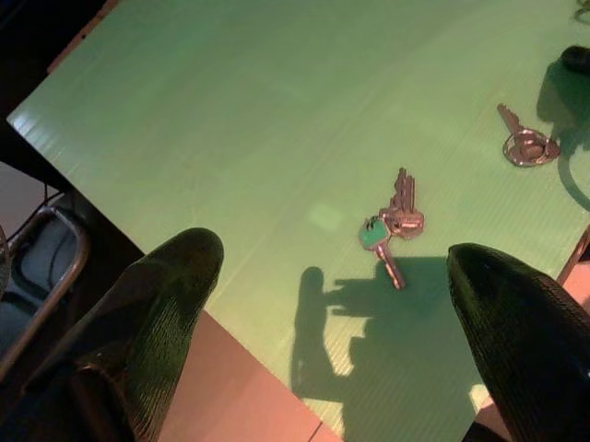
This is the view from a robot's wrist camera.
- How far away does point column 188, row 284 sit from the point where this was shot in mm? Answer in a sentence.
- Point column 188, row 284 lies at roughly 80 mm from the camera.
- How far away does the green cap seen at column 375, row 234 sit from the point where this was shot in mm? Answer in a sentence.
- The green cap seen at column 375, row 234 lies at roughly 229 mm from the camera.
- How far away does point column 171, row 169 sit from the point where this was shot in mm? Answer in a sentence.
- Point column 171, row 169 lies at roughly 321 mm from the camera.
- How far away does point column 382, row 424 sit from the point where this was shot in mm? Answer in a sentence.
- Point column 382, row 424 lies at roughly 189 mm from the camera.
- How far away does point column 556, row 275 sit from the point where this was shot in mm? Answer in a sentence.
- Point column 556, row 275 lies at roughly 192 mm from the camera.
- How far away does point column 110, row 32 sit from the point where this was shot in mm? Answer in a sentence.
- Point column 110, row 32 lies at roughly 472 mm from the camera.
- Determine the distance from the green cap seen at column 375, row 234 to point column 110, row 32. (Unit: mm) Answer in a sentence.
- The vector from the green cap seen at column 375, row 234 to point column 110, row 32 has a length of 454 mm.
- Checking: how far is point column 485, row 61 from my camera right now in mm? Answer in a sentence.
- Along the camera's viewing axis, point column 485, row 61 is 258 mm out.
